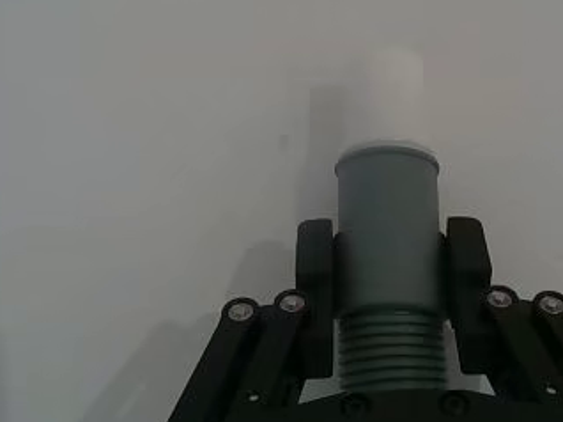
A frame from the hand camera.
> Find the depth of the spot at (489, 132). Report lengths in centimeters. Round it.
19 centimeters
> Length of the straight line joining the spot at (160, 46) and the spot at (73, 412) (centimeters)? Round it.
11 centimeters
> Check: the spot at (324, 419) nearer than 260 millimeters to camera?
Yes
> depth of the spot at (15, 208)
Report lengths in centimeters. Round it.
21 centimeters
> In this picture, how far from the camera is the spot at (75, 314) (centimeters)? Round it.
20 centimeters
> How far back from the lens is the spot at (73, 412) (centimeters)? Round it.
19 centimeters
